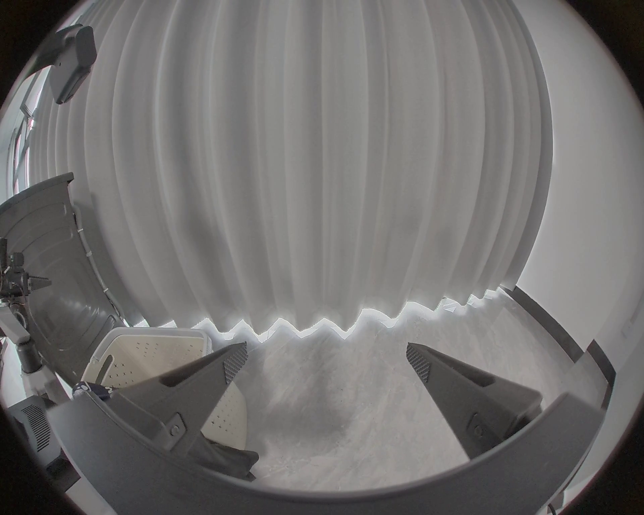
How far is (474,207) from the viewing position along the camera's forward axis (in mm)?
539

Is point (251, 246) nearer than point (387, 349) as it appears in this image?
Yes

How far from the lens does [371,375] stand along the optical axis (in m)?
0.569

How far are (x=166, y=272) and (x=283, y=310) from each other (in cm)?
53.8

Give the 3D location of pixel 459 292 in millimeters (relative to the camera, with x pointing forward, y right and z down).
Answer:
(796, 745, 196)

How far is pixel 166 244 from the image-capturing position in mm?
559

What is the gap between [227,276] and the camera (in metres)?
0.632

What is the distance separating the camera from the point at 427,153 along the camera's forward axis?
0.454 metres

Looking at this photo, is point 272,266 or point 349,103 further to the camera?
point 272,266

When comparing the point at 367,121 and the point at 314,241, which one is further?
the point at 314,241

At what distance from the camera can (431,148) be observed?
17.32 inches

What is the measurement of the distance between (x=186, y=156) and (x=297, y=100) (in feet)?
1.201

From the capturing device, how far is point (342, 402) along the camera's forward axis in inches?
19.10

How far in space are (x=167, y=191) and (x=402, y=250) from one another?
823mm

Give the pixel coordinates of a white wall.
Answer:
(590, 222)

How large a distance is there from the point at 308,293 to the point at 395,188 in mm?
497

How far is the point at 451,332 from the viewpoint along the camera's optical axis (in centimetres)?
70.1

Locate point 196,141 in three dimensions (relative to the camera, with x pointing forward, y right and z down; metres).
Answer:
(0.411, -0.394, -0.360)
